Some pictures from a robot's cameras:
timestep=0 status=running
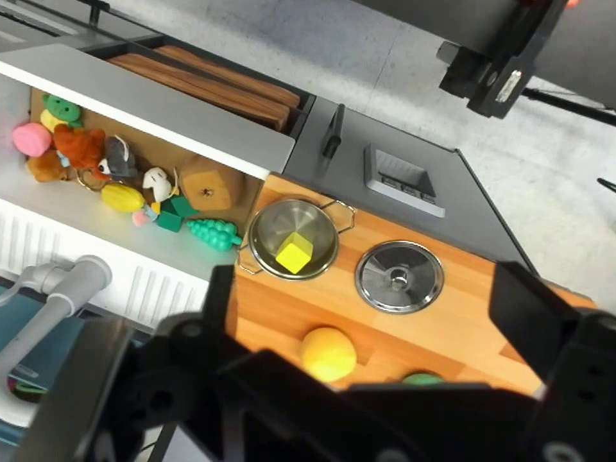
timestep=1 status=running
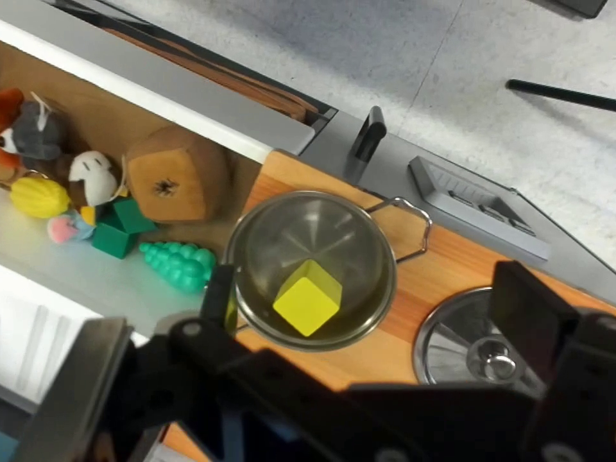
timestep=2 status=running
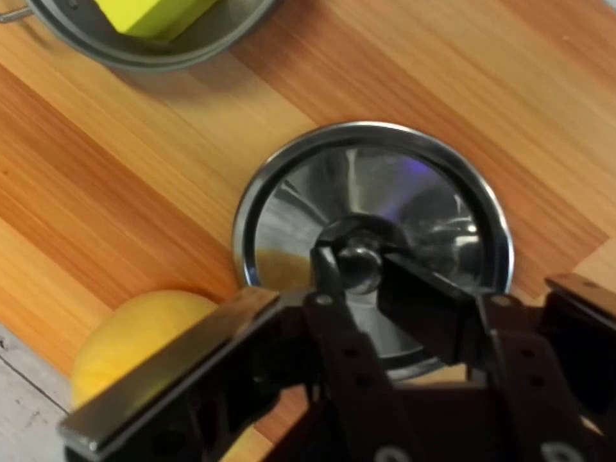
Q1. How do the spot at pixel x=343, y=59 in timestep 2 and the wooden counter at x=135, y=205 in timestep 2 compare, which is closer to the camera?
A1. The spot at pixel x=343, y=59 in timestep 2.

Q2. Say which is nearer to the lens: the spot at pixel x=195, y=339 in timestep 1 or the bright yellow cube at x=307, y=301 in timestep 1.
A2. The spot at pixel x=195, y=339 in timestep 1.

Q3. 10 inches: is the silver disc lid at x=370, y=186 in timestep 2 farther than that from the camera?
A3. Nope.

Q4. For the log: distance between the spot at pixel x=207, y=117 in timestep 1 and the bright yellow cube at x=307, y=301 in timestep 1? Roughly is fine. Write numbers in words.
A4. Five inches.

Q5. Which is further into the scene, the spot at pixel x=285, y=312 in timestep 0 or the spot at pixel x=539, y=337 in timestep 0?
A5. The spot at pixel x=285, y=312 in timestep 0.

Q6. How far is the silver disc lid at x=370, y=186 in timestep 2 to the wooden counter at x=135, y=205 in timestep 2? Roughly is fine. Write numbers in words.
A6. Four inches.

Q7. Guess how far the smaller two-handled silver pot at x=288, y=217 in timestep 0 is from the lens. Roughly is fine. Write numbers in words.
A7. Twenty-one inches.

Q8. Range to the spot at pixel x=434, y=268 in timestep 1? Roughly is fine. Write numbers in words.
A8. Eleven inches.

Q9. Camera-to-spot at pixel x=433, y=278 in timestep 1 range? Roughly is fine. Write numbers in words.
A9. Twelve inches.

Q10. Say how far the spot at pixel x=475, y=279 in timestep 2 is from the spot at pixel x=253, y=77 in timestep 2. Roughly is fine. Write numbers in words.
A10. Four inches.

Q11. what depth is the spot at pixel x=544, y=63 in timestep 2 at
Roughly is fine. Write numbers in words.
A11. Six inches.

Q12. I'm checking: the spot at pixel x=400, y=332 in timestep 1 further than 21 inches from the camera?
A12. Nope.

